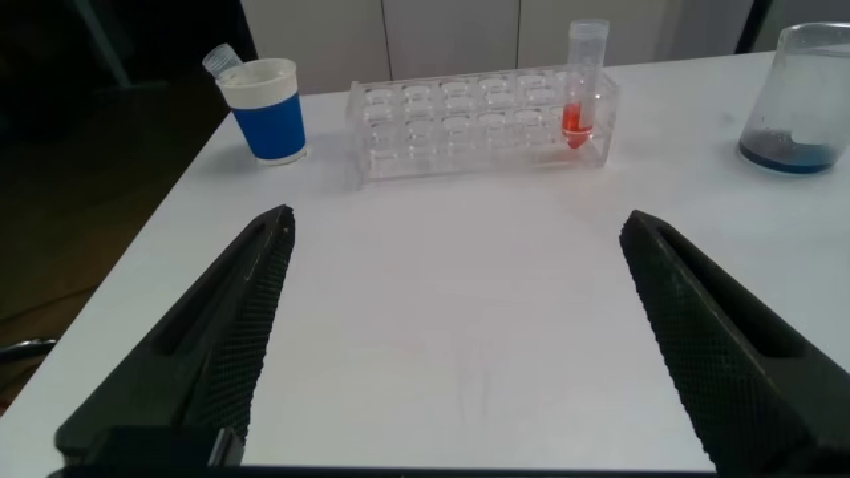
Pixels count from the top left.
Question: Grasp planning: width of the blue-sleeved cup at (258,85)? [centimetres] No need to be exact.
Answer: Close to 6 centimetres.

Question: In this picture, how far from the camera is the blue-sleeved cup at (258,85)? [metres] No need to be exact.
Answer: I'd say 0.40 metres.

